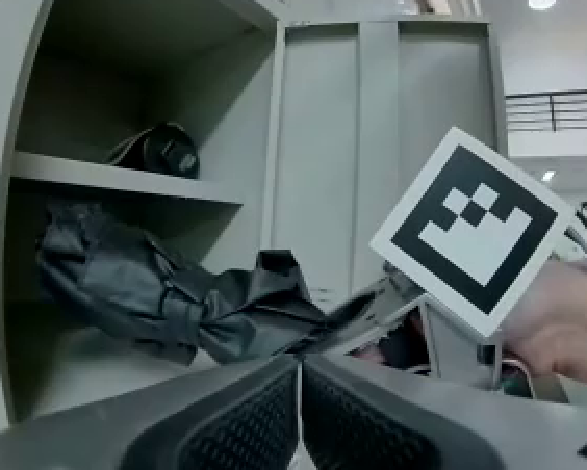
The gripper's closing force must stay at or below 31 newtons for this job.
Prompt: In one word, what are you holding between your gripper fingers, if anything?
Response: Nothing

Prompt: Let me know the depth of point [40, 356].
Response: Looks like 290 mm.

Prompt: how far away is the spot at pixel [163, 288] from the camera in this shot
Response: I'd estimate 189 mm.

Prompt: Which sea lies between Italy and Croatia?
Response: The Adriatic Sea

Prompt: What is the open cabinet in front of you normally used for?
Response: It is normally used for storing things on its shelves.

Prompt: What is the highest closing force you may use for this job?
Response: The highest closing force I may use is 31 newtons.

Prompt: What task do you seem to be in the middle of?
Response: I seem to be reaching into a cabinet to handle the items stored in it.

Prompt: Using depth, how far is the spot at pixel [163, 288] from point [136, 321]?
Response: approx 29 mm

